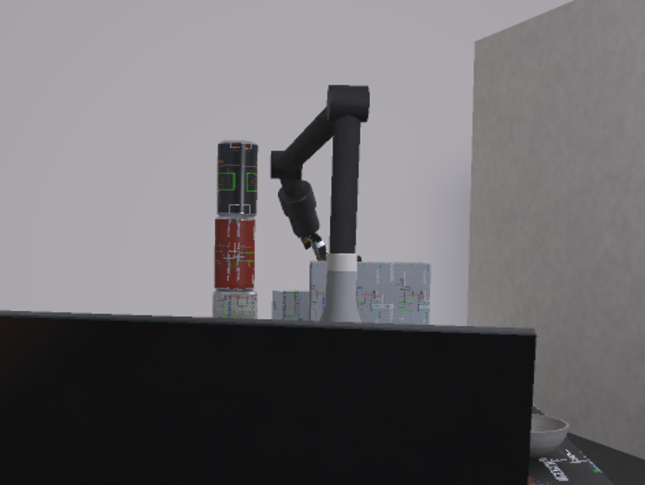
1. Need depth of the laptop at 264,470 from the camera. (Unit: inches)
19.6
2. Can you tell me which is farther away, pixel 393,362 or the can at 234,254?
can at 234,254
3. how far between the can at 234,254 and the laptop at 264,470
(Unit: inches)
35.8
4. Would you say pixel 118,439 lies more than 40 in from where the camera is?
nope
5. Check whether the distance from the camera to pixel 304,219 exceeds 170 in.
nope
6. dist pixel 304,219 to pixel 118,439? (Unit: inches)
53.3
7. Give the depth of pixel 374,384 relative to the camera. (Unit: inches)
18.5
